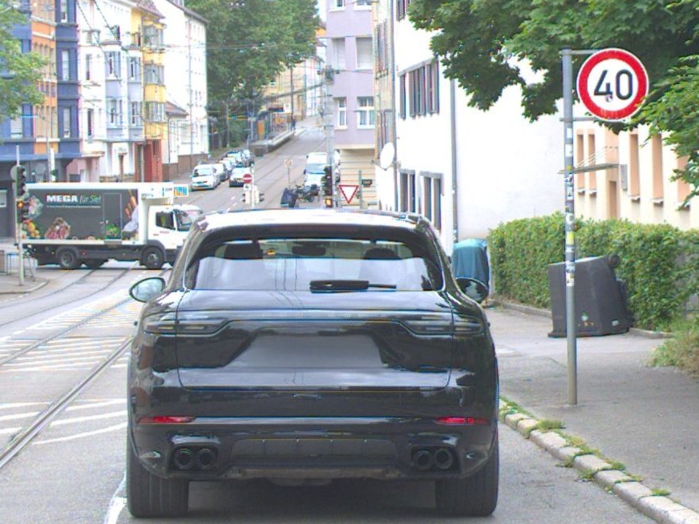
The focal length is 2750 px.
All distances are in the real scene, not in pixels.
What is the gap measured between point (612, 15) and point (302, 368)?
10409 millimetres

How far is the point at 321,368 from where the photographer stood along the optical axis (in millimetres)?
13576

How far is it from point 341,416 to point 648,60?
383 inches

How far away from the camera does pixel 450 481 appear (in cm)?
1396

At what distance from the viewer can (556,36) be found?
23.7m

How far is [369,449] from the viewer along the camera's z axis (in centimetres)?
1354

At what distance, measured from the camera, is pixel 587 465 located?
18.2m

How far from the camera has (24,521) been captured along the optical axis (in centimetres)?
1473

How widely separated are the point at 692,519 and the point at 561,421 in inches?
259

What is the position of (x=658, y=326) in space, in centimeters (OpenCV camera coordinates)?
(399, 83, 3549)

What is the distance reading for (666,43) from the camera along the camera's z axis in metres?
24.2

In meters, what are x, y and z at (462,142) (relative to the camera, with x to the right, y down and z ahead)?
(2.82, -2.97, 68.43)

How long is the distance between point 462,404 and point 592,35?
10308 millimetres

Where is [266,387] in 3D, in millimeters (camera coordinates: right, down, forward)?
(-408, 613, 13513)

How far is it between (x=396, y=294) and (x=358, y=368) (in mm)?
418

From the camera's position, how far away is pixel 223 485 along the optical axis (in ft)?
46.4

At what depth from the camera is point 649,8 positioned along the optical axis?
22828 millimetres
